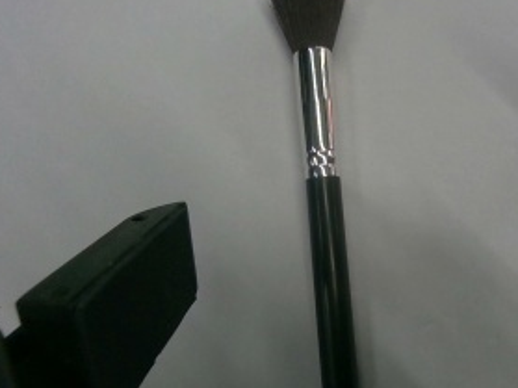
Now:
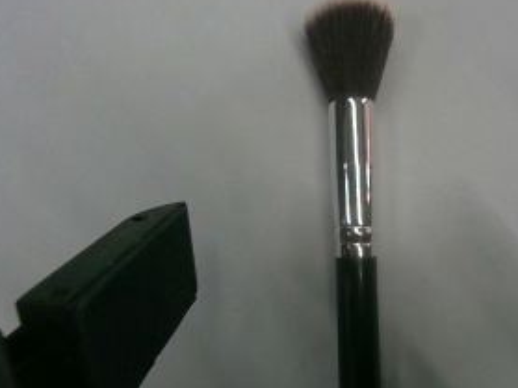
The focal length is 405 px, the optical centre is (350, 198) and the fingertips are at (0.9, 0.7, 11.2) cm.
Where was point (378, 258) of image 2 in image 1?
[342, 183]
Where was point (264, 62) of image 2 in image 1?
[238, 28]
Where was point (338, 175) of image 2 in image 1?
[303, 111]
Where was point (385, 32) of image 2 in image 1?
out of view
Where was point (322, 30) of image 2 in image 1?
out of view
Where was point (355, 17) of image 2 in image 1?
out of view
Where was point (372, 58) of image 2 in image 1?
[326, 11]
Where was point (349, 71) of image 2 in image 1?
[307, 23]
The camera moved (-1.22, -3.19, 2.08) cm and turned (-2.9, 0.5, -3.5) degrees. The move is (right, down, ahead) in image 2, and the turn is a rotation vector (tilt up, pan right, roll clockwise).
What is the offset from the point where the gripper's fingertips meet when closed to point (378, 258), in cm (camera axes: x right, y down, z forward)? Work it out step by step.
In image 1: (342, 183)
Lens distortion: small
Corrected for the turn = (342, 183) rotated by (2.9, -0.5, 3.5) degrees = (340, 162)
Disparity in y = 162 - 258 = -96 px
Pixels from centre = 162 - 198 = -36 px
Depth = (focal length × move down - pixels from centre × move ahead) / disparity = (405 × (-3.19) - (-36) × 2.08) / (-96) = (-1291.95 - (-74.88)) / (-96) = -1217.07 / (-96) = 12.7 cm
Right of the camera = (x - centre x) × depth / focal length = (378 - 350) × 12.7 / 405 = 0.9 cm
Down from the camera = (y - centre y) × depth / focal length = (258 - 198) × 12.7 / 405 = 1.9 cm
From the fingertips = (right, down, depth) - fingertips = (0.9, 1.9, 12.7) - (0.9, 0.7, 11.2) = (0.0, 1.2, 1.5) cm
Between the fingers? maybe
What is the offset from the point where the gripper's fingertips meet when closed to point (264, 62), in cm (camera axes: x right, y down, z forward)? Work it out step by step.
In image 1: (238, 28)
Lens distortion: small
Corrected for the turn = (238, 28) rotated by (2.9, -0.5, 3.5) degrees = (243, -4)
Disparity in y = -4 - 62 = -66 px
Pixels from centre = -4 - 198 = -202 px
Depth = (focal length × move down - pixels from centre × move ahead) / disparity = (405 × (-3.19) - (-202) × 2.08) / (-66) = (-1291.95 - (-420.16)) / (-66) = -871.79 / (-66) = 13.2 cm
Right of the camera = (x - centre x) × depth / focal length = (264 - 350) × 13.2 / 405 = -2.8 cm
Down from the camera = (y - centre y) × depth / focal length = (62 - 198) × 13.2 / 405 = -4.4 cm
From the fingertips = (right, down, depth) - fingertips = (-2.8, -4.4, 13.2) - (0.9, 0.7, 11.2) = (-3.7, -5.1, 2.0) cm
Between the fingers? no
